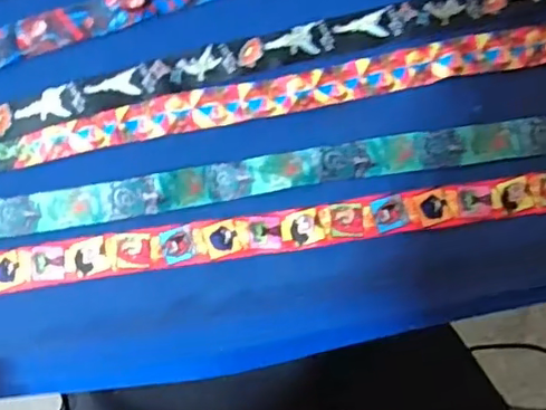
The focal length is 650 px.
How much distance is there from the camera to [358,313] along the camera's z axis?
1.253ft

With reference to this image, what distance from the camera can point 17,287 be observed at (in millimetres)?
312

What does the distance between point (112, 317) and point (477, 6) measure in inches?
9.84

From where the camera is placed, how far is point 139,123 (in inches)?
12.65

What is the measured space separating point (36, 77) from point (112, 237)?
0.09 metres

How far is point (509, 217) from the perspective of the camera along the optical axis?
1.119 feet

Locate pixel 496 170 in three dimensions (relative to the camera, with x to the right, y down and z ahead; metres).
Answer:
(0.114, -0.018, 0.344)

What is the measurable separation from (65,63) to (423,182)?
0.19 m

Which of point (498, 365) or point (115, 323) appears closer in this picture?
point (115, 323)

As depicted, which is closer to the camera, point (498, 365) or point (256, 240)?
point (256, 240)

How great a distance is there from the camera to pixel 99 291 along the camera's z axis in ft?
1.05

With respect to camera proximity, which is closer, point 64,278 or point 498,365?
point 64,278

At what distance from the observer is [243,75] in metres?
0.33

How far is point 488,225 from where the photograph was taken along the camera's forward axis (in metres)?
0.35

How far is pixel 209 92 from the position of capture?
327mm

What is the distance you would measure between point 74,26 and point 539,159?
0.826 feet

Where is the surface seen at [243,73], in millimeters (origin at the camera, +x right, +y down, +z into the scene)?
(-15, -67, 329)

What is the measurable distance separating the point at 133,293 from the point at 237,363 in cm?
8.6

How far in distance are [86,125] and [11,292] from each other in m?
0.09

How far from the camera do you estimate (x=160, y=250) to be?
0.32 m

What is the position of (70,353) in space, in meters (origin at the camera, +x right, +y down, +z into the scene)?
(-0.111, 0.081, 0.347)
